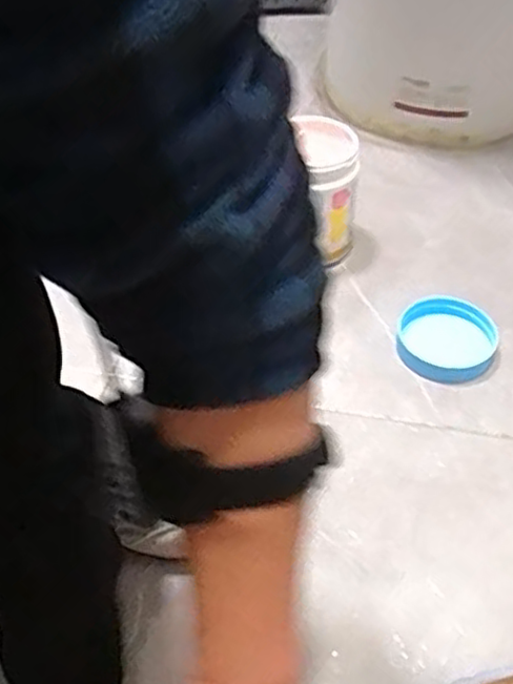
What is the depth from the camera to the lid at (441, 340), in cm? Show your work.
Edge pixels: (395, 340), (499, 340)
Physical span parallel to the image plane ≈ 10.0 cm
Span in pixels = 499 - 395 = 104 px
Focal length ≈ 720 px
Distance from the camera = focal length · physical span / span in pixels = 720 · 10.0 / 104 = 69.2 cm
